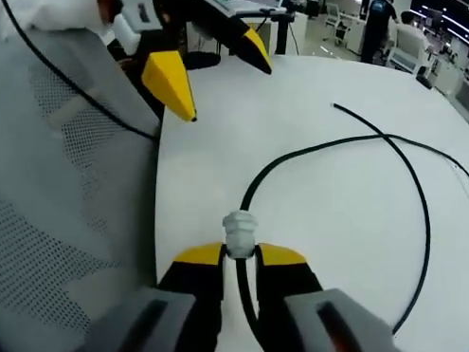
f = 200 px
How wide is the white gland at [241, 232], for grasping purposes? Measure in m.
about 0.019m
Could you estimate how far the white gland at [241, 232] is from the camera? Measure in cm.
about 12.1cm
